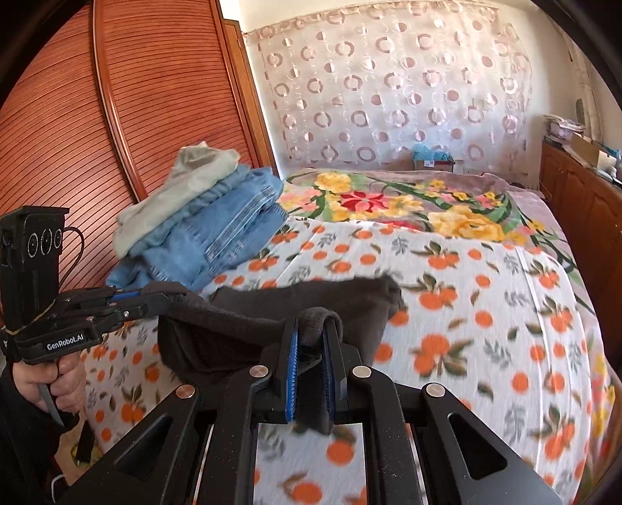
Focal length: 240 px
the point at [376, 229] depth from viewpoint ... 0.35 metres
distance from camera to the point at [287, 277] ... 0.31 metres
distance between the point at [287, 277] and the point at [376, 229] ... 0.15 metres
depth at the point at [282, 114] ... 1.87 metres
